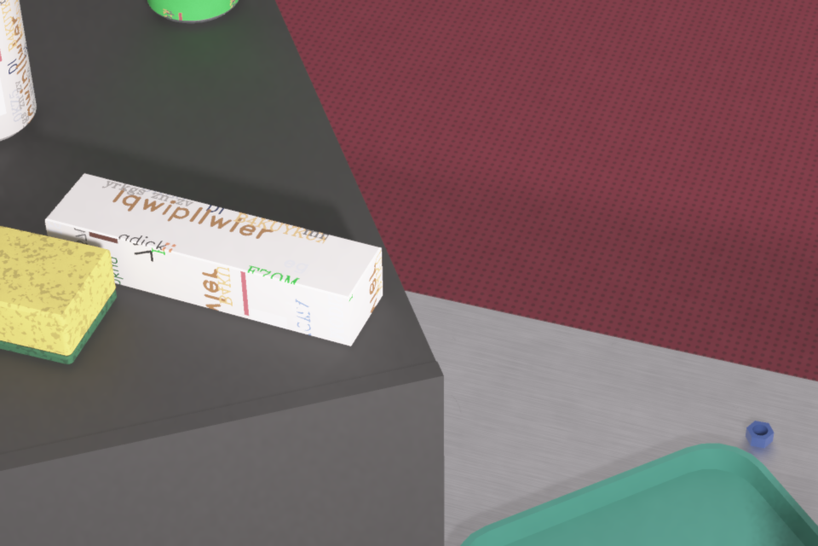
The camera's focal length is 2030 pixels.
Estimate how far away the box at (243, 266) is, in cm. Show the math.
Real span: about 20.3 cm
Edges: (47, 217), (379, 300)
Apparent span = sqrt((379 - 47)^2 + (300 - 217)^2) = 342 px
Distance = focal length * real span / apparent span = 2030 * 20.3 / 342 = 120.5 cm
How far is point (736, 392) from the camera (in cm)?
168.0
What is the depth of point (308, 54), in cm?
346.3
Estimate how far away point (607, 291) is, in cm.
299.1
